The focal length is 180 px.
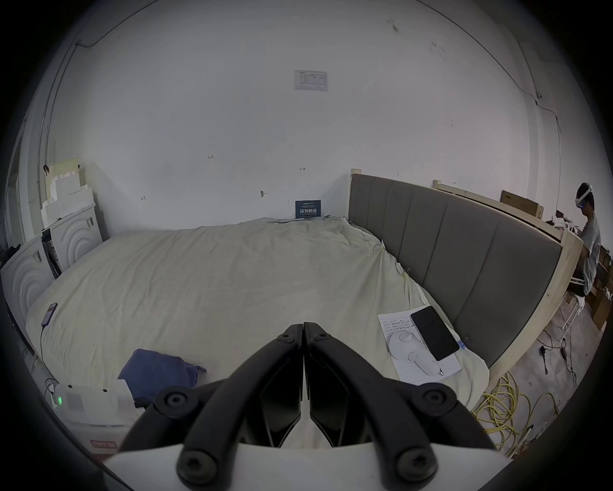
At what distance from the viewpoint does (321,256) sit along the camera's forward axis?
2.287 ft

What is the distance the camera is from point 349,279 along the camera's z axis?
1.828 feet

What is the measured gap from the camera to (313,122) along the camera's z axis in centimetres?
101.2

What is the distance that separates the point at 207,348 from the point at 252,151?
3.635ft

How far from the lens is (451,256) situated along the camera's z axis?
36.9 cm

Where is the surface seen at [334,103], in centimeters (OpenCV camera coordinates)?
(18.3, -95.3, 96.6)

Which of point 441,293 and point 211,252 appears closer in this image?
point 441,293

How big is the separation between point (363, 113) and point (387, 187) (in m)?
0.76

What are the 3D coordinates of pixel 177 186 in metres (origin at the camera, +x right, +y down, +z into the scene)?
(-0.924, -0.421, 1.035)

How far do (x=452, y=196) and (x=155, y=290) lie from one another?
38.14 inches

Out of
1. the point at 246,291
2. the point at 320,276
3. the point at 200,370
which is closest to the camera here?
the point at 200,370

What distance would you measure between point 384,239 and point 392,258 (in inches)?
5.22

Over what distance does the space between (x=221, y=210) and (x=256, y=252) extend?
633mm

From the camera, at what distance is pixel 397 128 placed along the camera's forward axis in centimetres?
107.5

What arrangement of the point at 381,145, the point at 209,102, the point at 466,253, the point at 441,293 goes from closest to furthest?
the point at 466,253 → the point at 441,293 → the point at 209,102 → the point at 381,145

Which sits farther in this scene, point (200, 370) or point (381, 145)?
point (381, 145)

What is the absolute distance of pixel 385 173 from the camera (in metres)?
1.22

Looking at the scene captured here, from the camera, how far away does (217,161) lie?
40.41 inches

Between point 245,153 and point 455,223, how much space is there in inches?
45.83

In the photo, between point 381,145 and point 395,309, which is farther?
point 381,145

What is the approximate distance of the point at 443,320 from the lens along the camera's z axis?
350 mm

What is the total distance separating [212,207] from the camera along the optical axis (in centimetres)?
114.7

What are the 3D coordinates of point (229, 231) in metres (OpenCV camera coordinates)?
(-0.455, -0.083, 0.998)
